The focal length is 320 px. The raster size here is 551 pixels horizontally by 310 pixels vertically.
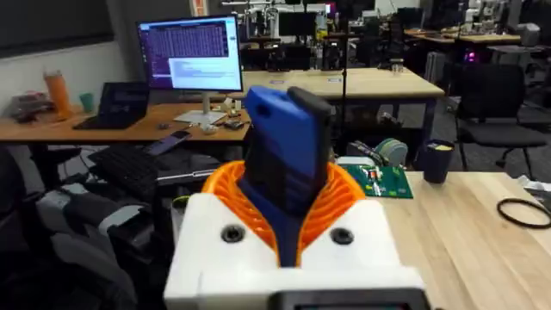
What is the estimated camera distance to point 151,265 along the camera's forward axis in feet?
1.182
